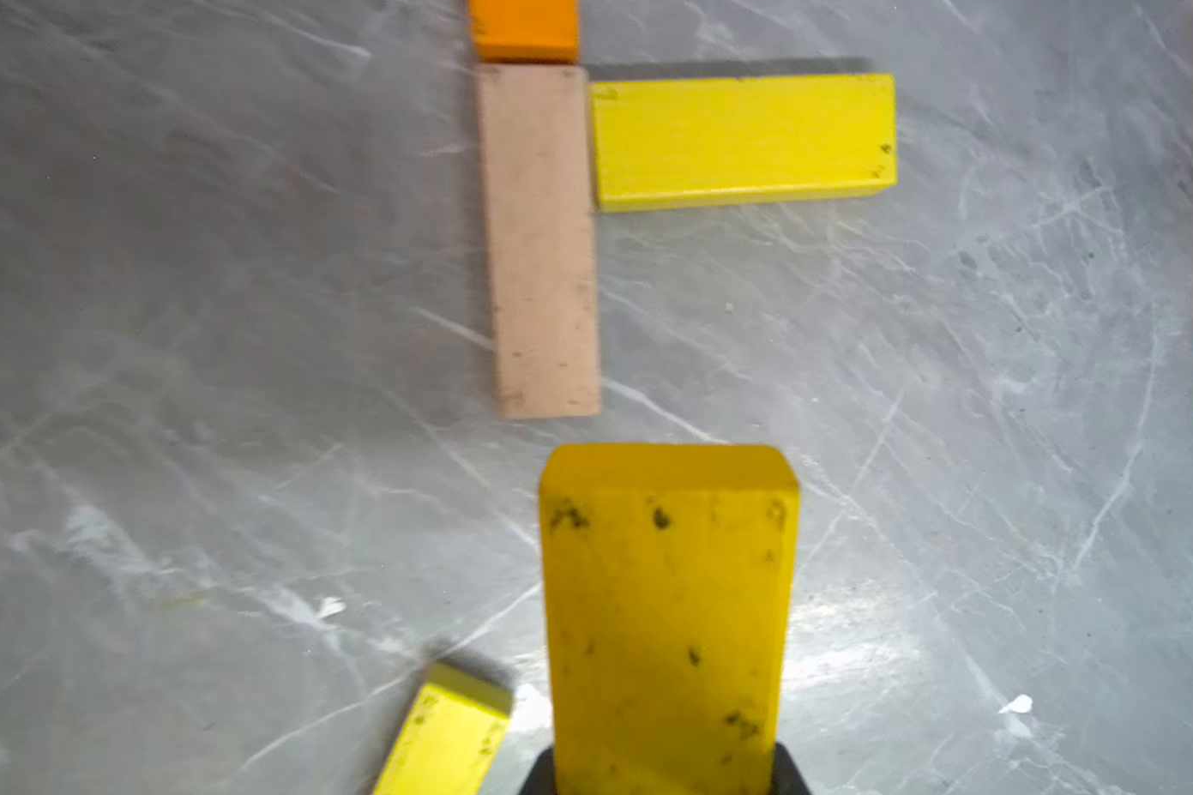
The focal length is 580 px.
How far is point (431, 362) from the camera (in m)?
0.17
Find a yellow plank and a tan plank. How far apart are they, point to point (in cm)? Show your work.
Yellow plank: at (669, 526), depth ≈ 6.3 cm
Tan plank: at (532, 100), depth ≈ 15.5 cm
Gap across the image ≈ 10.3 cm
Depth gap = 15.5 - 6.3 = 9.2 cm
Distance = √(gap across the image² + depth gap²) = √(10.3² + 9.2²) = 13.8 cm
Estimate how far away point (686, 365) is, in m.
0.18
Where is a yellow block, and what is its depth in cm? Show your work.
Position in the image: (732, 140)
Opposite edges: (594, 147), (894, 135)
Size in the image = √((894 - 594)² + (147 - 135)²) = 300 px
True size ≈ 8.8 cm
Depth = focal length × true size / size in the image = 580 × 8.8 / 300 = 17.0 cm
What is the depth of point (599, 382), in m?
0.17
